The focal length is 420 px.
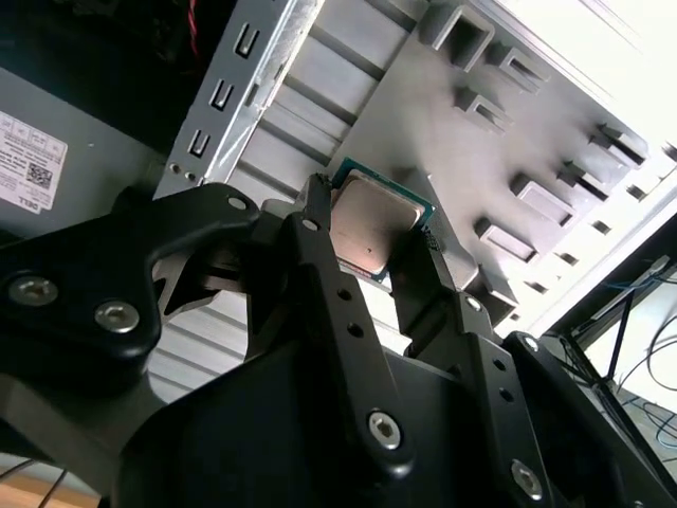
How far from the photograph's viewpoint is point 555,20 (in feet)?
0.969

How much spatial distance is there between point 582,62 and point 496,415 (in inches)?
12.84

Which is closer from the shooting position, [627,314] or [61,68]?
[61,68]

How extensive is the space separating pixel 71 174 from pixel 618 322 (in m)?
1.527

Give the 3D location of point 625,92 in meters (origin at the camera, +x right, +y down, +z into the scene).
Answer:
(0.223, -0.123, 0.320)

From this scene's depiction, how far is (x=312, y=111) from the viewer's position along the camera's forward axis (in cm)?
33.1

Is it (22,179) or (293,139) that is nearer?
(22,179)

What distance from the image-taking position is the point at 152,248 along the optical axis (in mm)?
81

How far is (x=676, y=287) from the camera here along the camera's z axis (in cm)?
125.5

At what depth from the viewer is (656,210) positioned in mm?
374

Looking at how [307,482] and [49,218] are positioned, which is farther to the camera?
[49,218]

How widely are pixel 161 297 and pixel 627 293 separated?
1338 mm

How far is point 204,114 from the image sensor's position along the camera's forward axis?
0.163 metres

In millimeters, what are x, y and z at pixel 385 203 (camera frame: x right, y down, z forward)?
(16, -16, 142)

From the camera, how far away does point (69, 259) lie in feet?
0.231

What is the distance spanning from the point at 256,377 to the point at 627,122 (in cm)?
37.9

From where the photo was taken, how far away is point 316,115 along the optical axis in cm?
33.3

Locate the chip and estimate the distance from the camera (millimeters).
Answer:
(372, 227), 146 millimeters
